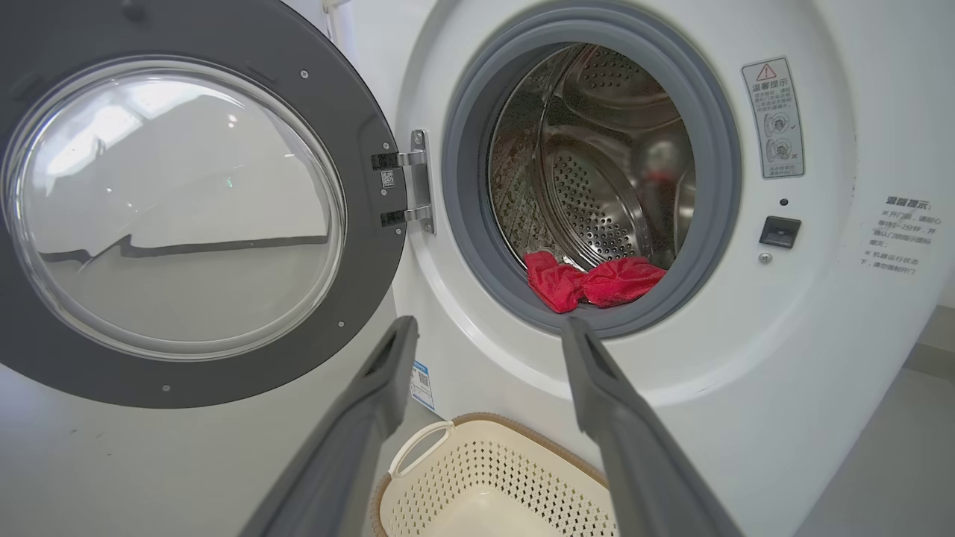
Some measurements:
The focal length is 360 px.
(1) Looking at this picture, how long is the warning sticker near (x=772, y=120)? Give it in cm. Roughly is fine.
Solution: Approximately 8 cm.
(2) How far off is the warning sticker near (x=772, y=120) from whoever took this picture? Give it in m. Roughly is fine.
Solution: Approximately 0.24 m.
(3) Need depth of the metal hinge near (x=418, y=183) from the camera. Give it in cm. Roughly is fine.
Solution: Approximately 49 cm.
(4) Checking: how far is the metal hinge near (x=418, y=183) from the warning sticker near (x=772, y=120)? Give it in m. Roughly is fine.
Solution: Approximately 0.38 m.
